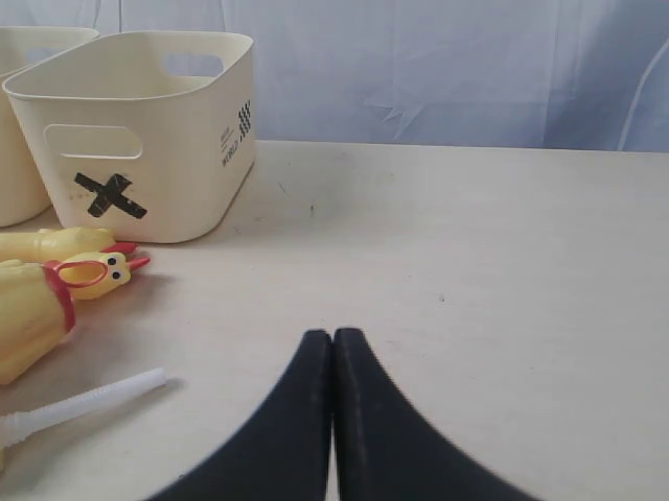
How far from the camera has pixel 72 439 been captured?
1.020 feet

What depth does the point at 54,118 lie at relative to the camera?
409 mm

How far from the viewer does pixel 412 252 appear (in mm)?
473

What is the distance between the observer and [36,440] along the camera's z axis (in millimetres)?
310

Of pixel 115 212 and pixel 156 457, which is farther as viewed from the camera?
pixel 115 212

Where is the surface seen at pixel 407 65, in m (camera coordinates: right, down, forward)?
(0.106, -0.234, 0.740)

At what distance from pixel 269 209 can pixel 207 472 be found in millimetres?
481

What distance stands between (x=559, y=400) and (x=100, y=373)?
0.304m

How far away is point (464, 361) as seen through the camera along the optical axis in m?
0.360

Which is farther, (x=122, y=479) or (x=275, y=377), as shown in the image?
(x=275, y=377)

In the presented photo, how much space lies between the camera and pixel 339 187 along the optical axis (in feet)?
1.909

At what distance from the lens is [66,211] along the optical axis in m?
0.470

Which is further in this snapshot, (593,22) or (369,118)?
(369,118)

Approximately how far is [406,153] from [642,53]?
1.150 ft

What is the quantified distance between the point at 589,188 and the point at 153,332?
0.473m

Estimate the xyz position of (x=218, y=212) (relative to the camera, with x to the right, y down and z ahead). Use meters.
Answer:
(-0.112, -0.015, 0.506)

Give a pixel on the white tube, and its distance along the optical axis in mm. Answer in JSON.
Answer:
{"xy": [89, 401], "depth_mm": 322}

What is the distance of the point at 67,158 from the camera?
0.433 m
